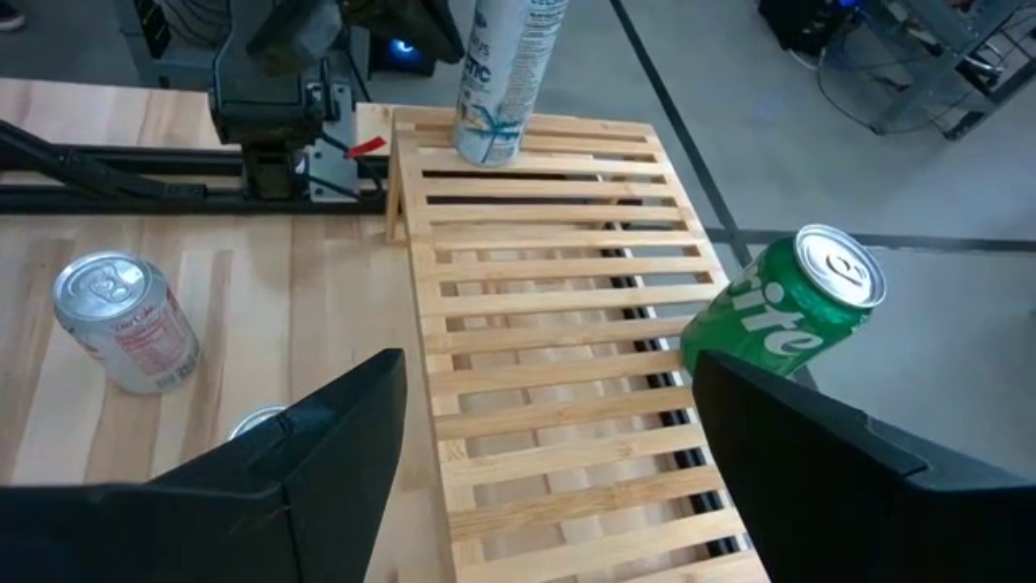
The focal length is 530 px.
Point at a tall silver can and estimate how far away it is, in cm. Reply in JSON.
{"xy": [515, 26], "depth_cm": 33.0}
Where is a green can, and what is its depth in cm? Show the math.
Pixel: (800, 300)
Edges: (743, 274), (818, 353)
Size in the image = √((818 - 743)² + (353 - 274)²) = 109 px
Physical size ≈ 5.8 cm
Distance = focal length · physical size / size in the image = 530 · 5.8 / 109 = 28.2 cm
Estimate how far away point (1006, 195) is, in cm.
277.6
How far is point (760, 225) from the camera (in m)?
2.124
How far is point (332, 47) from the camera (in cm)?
26.7
